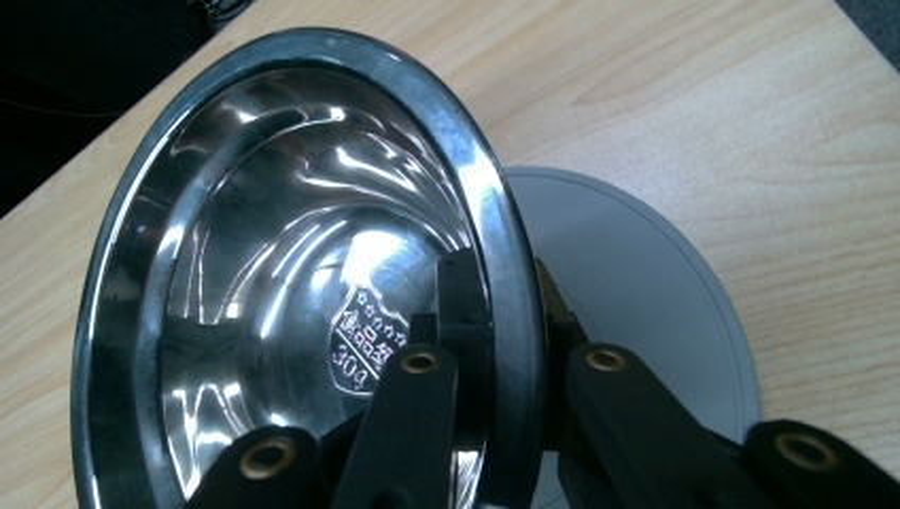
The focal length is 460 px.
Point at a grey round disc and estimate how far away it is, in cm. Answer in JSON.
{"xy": [642, 291], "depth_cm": 14.6}
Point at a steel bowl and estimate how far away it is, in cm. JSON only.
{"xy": [313, 179], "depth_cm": 16.5}
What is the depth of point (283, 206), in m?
0.171
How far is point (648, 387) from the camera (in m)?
0.066
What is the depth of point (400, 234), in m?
0.154
